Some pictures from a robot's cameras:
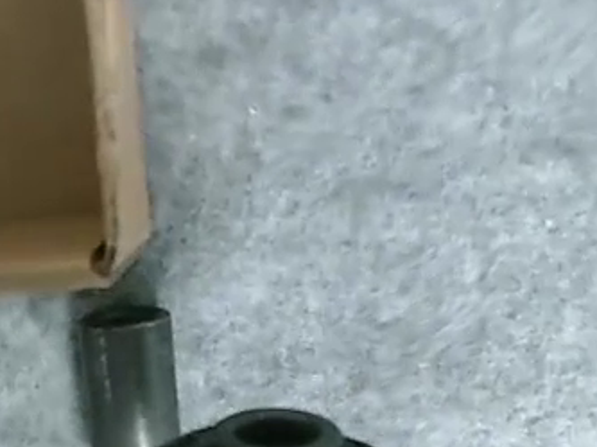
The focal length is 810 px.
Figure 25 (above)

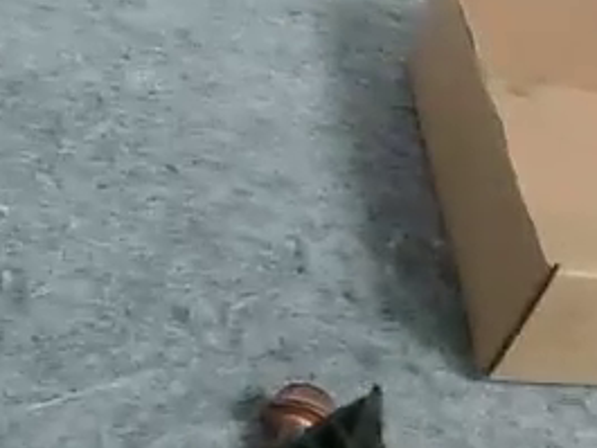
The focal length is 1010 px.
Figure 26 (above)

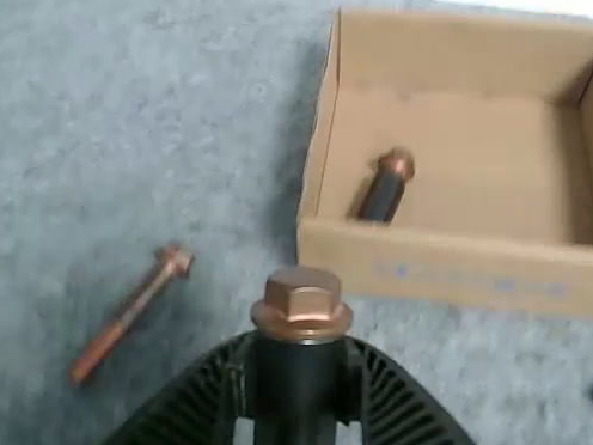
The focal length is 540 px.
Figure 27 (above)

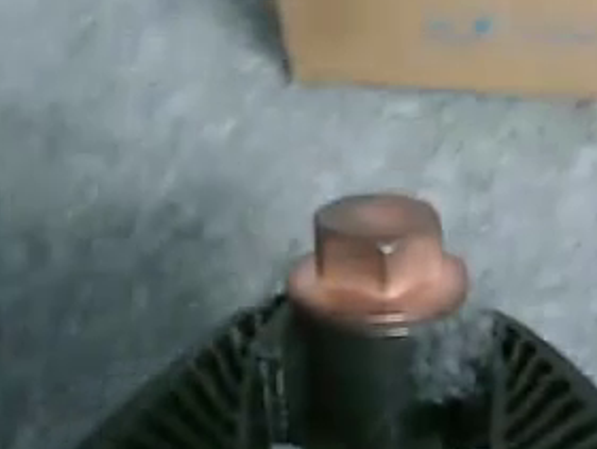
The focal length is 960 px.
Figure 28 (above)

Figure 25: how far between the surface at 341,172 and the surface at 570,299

About 5.5 cm.

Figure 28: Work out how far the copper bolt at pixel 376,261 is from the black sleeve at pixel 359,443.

About 2.1 cm.

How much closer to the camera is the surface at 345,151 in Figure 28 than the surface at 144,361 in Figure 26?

4.5 cm.

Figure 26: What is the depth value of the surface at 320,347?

About 29.4 cm.

